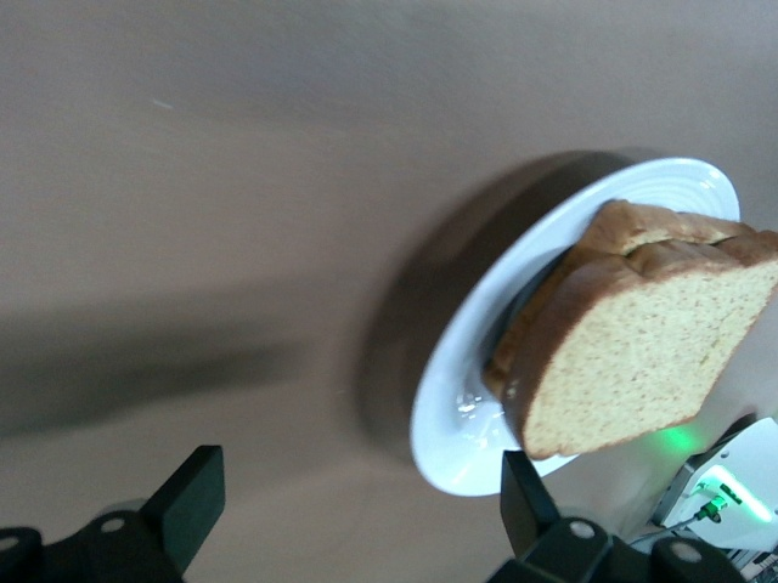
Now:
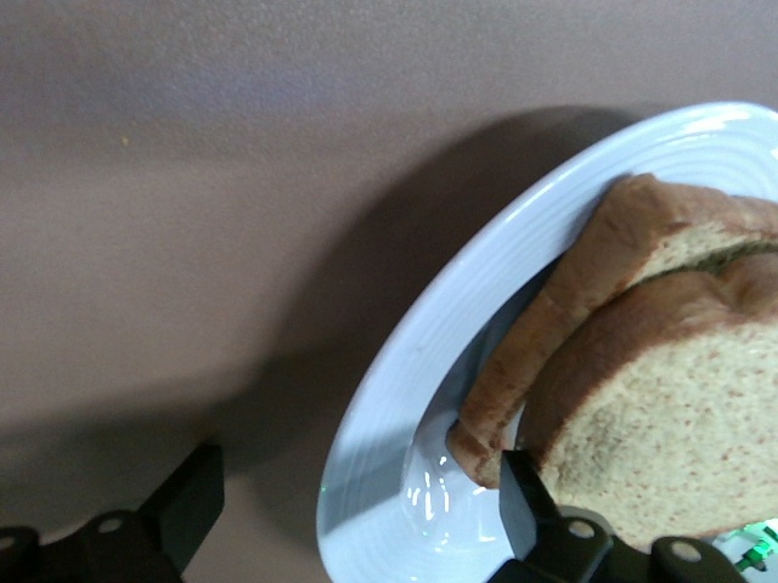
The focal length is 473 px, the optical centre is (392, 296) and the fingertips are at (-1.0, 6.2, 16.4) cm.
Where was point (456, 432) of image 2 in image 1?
[489, 367]
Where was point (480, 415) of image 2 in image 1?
[509, 352]
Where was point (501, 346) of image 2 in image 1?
[527, 305]
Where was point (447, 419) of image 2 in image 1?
[484, 359]
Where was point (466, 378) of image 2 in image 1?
[499, 328]
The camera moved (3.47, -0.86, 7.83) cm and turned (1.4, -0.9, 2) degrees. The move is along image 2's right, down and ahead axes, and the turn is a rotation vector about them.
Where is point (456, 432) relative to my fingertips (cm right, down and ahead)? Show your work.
In image 1: (489, 367)
Lens distortion: small
With the camera's turn undone = (489, 367) rotated by (-1.4, 0.9, -2) degrees = (500, 376)
Disparity in y = 376 - 432 = -56 px
Pixels from centre = 376 - 296 = 80 px
Depth = (focal length * move down - pixels from centre * move ahead) / disparity = (473 * (-0.86) - 80 * 7.83) / (-56) = (-406.78 - 626.4) / (-56) = -1033.18 / (-56) = 18.4 cm
Right of the camera = (x - centre x) * depth / focal length = (456 - 392) * 18.4 / 473 = 2.5 cm
Down from the camera = (y - centre y) * depth / focal length = (432 - 296) * 18.4 / 473 = 5.3 cm
Offset = (right, down, depth) - fingertips = (2.5, 5.3, 18.4) - (-1.0, 6.2, 16.4) = (3.5, -0.9, 2.0) cm
Between the fingers? no
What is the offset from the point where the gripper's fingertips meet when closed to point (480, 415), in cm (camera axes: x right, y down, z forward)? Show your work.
In image 1: (509, 352)
Lens distortion: small
With the camera's turn undone = (509, 352) rotated by (-1.4, 0.9, -2) degrees = (519, 360)
Disparity in y = 360 - 415 = -55 px
Pixels from centre = 360 - 296 = 64 px
Depth = (focal length * move down - pixels from centre * move ahead) / disparity = (473 * (-0.86) - 64 * 7.83) / (-55) = (-406.78 - 501.12) / (-55) = -907.9 / (-55) = 16.5 cm
Right of the camera = (x - centre x) * depth / focal length = (480 - 392) * 16.5 / 473 = 3.1 cm
Down from the camera = (y - centre y) * depth / focal length = (415 - 296) * 16.5 / 473 = 4.2 cm
Offset = (right, down, depth) - fingertips = (3.1, 4.2, 16.5) - (-1.0, 6.2, 16.4) = (4.1, -2.0, 0.1) cm
Between the fingers? no
